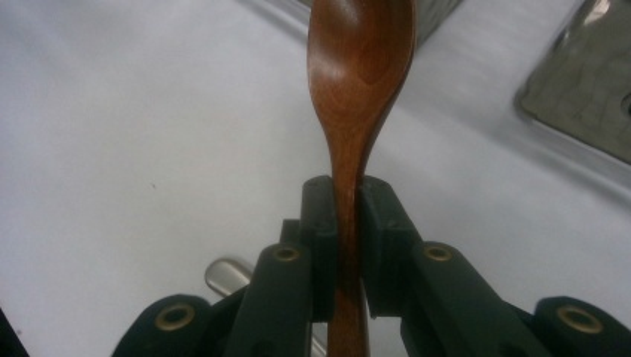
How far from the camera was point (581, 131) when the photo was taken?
6.01 inches

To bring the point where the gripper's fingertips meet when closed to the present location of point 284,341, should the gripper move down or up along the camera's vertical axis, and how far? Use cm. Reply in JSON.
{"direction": "down", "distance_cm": 1.7}

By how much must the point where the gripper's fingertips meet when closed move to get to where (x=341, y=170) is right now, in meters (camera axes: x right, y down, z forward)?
(-0.002, -0.009, -0.032)

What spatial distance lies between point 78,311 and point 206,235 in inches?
3.33

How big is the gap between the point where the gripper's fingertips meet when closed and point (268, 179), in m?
0.080

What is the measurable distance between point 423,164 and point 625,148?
8.7 centimetres

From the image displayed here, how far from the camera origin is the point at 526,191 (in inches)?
6.25

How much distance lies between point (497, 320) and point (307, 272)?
0.033 metres

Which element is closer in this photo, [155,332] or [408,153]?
[155,332]

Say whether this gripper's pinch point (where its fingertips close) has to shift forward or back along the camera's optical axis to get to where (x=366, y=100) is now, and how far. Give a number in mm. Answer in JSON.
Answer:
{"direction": "back", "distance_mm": 33}

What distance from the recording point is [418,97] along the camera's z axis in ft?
0.599

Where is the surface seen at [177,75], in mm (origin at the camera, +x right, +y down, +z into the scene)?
(-93, -70, 217)

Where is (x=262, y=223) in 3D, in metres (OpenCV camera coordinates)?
(-0.029, 0.025, 0.178)

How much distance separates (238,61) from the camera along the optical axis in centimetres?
21.2

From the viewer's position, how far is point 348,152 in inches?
3.14

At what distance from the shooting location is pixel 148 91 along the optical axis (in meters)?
0.218

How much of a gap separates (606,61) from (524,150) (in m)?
0.055

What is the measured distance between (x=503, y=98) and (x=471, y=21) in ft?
0.176

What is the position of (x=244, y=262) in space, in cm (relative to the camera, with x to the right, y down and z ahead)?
(-3.8, 4.5, 17.3)

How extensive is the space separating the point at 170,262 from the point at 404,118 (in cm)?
15.3

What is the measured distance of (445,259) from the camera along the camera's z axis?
66mm

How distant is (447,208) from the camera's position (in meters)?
0.163

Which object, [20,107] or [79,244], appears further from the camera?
[20,107]

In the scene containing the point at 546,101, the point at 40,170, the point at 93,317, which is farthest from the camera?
the point at 40,170

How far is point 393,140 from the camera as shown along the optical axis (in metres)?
0.178

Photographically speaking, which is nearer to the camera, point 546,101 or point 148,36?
point 546,101

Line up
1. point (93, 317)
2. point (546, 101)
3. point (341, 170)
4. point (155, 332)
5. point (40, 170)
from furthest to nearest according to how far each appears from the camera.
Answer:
point (40, 170) → point (93, 317) → point (546, 101) → point (341, 170) → point (155, 332)
